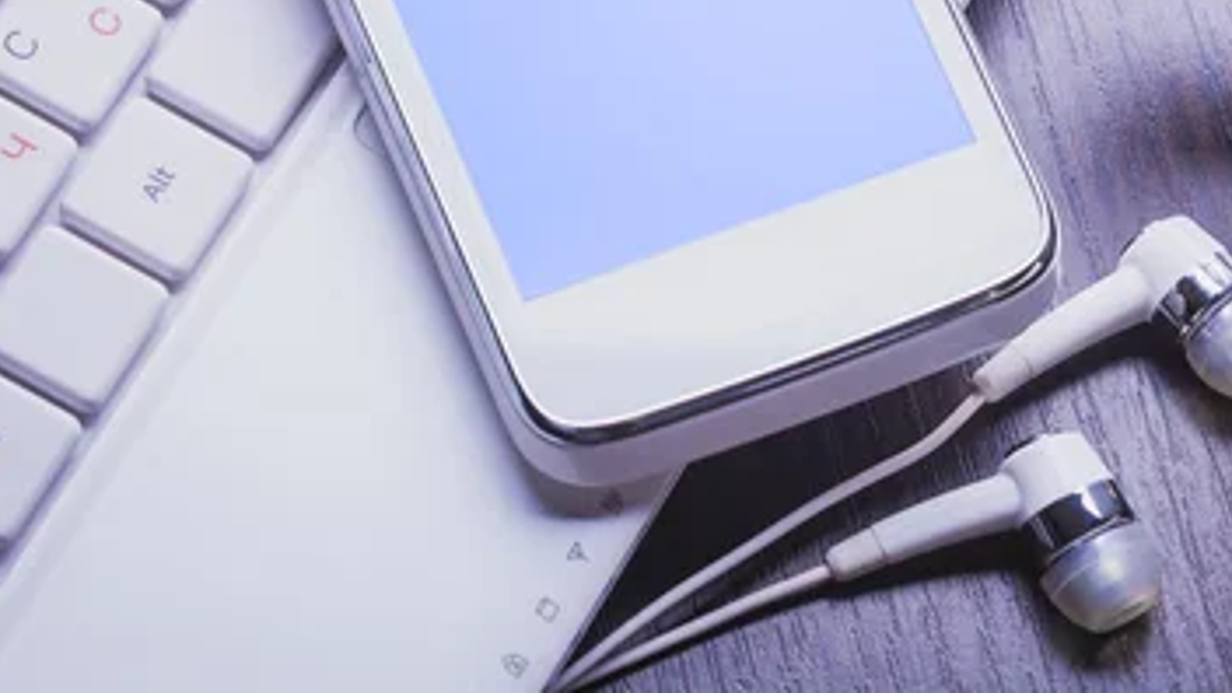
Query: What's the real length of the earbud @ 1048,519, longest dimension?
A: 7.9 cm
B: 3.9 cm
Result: B
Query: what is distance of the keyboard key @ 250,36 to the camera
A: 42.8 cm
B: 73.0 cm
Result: A
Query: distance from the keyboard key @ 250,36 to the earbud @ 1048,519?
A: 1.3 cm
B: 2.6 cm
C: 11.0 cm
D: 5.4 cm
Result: C
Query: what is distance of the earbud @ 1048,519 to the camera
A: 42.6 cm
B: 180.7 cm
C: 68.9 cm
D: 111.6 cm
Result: A
